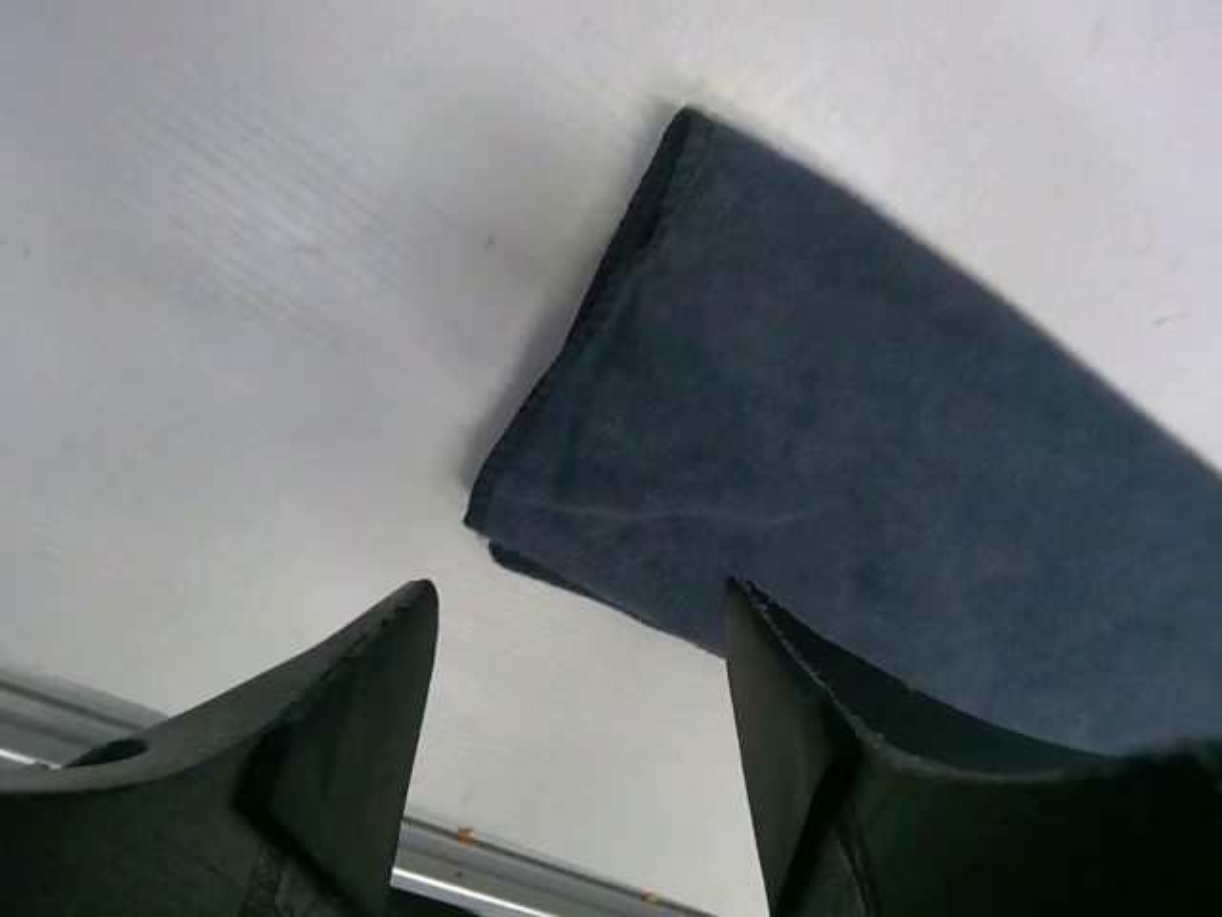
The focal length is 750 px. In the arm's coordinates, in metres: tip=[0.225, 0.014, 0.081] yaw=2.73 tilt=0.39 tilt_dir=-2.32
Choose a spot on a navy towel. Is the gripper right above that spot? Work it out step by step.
Navy towel: pixel (783, 400)
Going straight down, the gripper lands at: (559, 451)
Error right in the image ≈ 0.065 m
Error up in the image ≈ 0.009 m
Image right, in the arm's axes = (cos(yaw), sin(yaw)) = (cos(2.73), sin(2.73)) = (-0.916, 0.400)
Image up, in the arm's axes = (-sin(yaw), cos(yaw)) = (-0.400, -0.916)
Move = error right × image right + error up × image up = 0.065 × (-0.916, 0.400) + 0.009 × (-0.400, -0.916) = (-0.063, 0.018) m
New position = tip + move = (0.225, 0.014) + (-0.063, 0.018) = (0.162, 0.032) m
Distance to move = √((-0.063)² + 0.018²) = 0.066 m
Lined up (within 0.02 m)? 0.066 ≥ 0.02, so no
